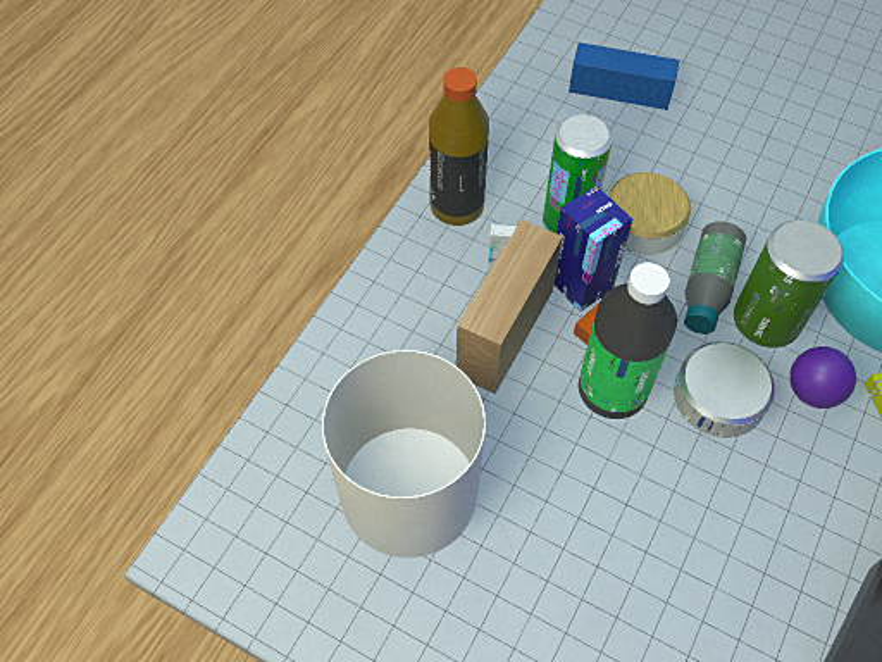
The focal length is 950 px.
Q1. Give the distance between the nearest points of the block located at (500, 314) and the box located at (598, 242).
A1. ~6 mm

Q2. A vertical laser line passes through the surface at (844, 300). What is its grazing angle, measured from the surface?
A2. ~10 deg

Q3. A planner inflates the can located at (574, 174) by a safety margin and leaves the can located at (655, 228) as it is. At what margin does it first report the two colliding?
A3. ~10 mm

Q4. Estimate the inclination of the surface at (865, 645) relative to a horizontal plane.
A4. ~0 deg

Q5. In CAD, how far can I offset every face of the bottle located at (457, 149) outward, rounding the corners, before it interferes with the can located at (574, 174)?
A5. ~62 mm

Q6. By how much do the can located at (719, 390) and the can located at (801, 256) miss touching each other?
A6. ~27 mm

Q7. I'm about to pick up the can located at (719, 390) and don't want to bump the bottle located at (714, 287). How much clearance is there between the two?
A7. ~19 mm

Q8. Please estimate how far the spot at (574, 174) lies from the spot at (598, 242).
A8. ~87 mm

